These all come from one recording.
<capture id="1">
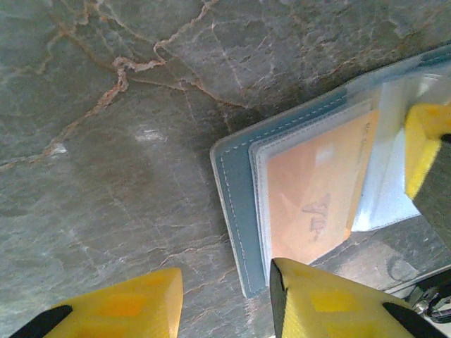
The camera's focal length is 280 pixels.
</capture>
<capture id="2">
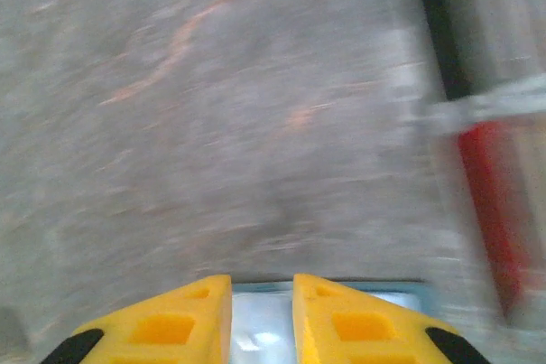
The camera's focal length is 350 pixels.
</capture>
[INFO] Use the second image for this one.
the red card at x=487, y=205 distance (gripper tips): 6 inches.
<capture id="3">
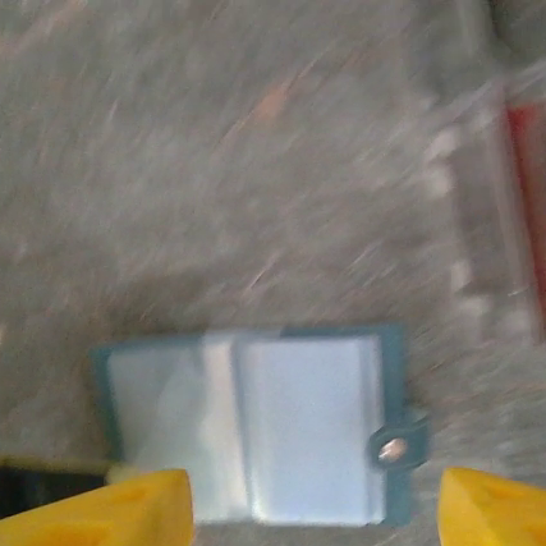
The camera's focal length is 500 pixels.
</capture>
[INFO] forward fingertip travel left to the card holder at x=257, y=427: 5 inches.
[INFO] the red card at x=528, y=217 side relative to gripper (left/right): Right.
